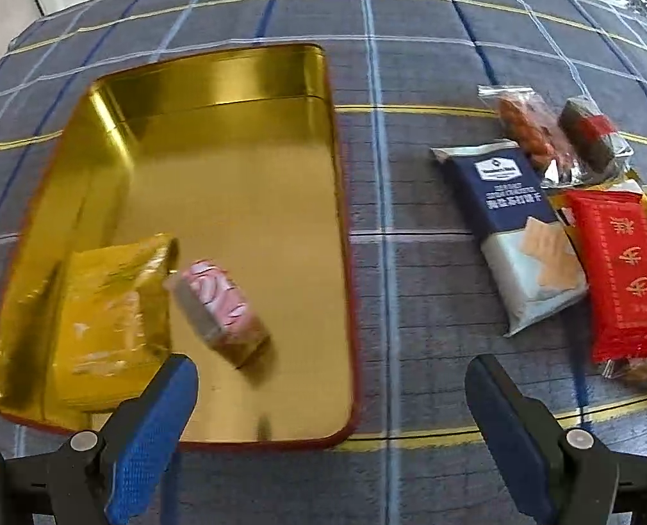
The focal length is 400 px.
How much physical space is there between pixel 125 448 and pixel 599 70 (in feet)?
1.567

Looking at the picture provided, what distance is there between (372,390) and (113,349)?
12.8 cm

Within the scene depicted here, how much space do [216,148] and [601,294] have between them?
0.838 feet

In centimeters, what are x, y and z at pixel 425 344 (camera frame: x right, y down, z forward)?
(5.0, 4.1, 18.9)

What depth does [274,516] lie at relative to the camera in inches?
5.97

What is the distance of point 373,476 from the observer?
0.160 meters

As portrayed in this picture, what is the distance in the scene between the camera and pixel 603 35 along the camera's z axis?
353mm

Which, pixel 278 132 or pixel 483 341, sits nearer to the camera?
pixel 483 341

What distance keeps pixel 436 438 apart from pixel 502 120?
0.219m

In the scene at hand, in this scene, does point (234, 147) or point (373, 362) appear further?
point (234, 147)

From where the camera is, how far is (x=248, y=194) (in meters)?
0.237

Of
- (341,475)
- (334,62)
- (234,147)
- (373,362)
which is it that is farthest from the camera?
(334,62)

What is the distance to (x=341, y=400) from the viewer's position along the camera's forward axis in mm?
177

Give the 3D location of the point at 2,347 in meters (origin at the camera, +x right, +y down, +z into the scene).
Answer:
(-0.160, 0.043, 0.144)

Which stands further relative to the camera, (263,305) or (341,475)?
(263,305)

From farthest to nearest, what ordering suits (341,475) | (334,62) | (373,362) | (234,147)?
(334,62) > (234,147) > (373,362) > (341,475)

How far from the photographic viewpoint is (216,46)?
0.326 meters

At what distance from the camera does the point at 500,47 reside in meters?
0.316

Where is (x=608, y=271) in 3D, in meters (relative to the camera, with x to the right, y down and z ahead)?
(0.155, 0.006, 0.174)

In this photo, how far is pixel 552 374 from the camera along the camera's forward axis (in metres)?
0.175

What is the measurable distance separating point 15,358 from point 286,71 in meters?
0.247

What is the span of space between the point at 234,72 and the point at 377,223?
148 mm

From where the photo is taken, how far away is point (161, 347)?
0.598 ft
